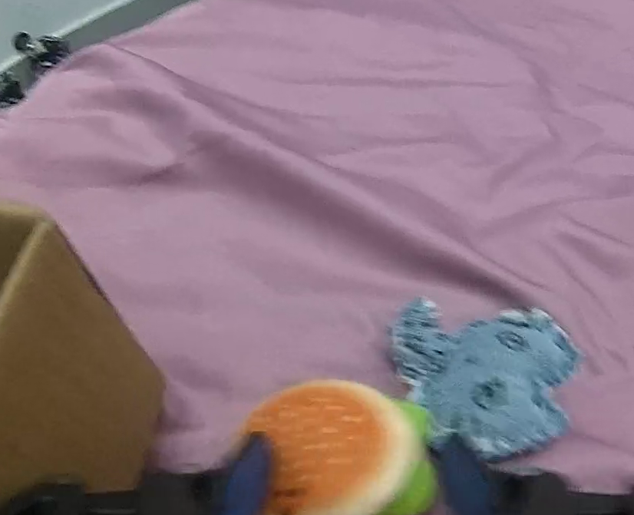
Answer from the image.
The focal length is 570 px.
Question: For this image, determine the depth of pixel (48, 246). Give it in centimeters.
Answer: 11.3 centimeters

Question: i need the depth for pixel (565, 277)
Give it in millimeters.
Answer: 207 millimeters

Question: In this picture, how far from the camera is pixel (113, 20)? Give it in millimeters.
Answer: 1245 millimeters

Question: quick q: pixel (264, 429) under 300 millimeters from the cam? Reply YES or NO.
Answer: YES

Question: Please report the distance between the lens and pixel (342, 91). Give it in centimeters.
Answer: 28.7 centimeters

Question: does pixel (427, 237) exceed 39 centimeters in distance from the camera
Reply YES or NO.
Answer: NO

